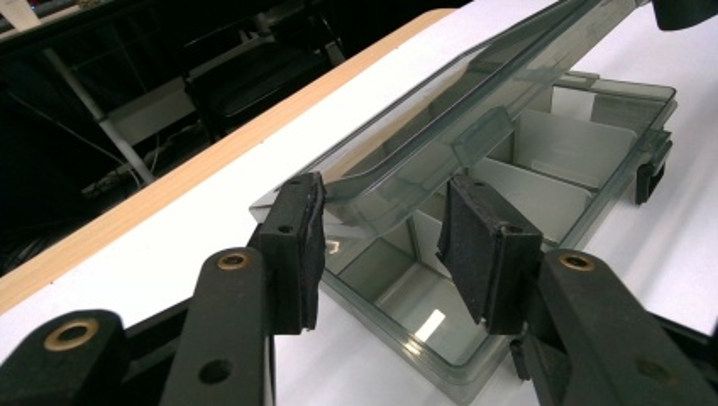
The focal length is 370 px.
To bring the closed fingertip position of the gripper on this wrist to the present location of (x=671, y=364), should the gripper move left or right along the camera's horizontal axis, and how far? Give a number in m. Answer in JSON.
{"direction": "right", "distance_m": 0.029}

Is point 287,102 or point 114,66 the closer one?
point 287,102

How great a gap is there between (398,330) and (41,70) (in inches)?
71.39

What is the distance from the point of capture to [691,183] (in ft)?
0.649

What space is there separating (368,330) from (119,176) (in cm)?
196.6

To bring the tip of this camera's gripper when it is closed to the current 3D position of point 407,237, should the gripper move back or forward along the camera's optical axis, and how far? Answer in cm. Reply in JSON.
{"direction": "forward", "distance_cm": 7.9}

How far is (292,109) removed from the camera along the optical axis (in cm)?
44.7

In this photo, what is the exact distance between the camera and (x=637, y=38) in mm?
325

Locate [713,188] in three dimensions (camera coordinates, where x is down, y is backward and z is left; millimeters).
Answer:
(-8, -192, -187)

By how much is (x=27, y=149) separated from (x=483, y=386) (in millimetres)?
1516

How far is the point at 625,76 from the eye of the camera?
0.939 feet

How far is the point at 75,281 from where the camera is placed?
272 millimetres

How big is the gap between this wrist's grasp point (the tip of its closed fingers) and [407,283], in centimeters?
9.4

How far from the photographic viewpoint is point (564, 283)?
60mm

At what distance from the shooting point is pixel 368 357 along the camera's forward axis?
0.172 m

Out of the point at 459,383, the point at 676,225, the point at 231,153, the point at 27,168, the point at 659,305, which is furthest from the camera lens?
the point at 27,168

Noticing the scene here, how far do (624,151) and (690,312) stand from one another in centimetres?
7.8

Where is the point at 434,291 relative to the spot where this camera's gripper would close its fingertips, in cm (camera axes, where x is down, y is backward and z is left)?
(4.3, -7.6, -2.9)

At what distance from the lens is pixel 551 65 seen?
104 millimetres

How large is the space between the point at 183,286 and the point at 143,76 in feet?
5.644

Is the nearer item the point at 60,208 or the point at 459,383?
the point at 459,383

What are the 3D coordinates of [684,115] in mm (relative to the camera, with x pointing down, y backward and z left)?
(-57, -237, -212)

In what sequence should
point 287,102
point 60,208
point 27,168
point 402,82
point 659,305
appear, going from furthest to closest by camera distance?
point 60,208
point 27,168
point 287,102
point 402,82
point 659,305

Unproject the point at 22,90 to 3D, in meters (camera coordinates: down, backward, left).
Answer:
(-0.417, -1.348, 1.241)

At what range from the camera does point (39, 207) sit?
52.83 inches

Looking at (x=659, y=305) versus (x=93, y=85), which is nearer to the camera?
(x=659, y=305)

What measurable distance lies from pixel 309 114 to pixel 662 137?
0.285 m
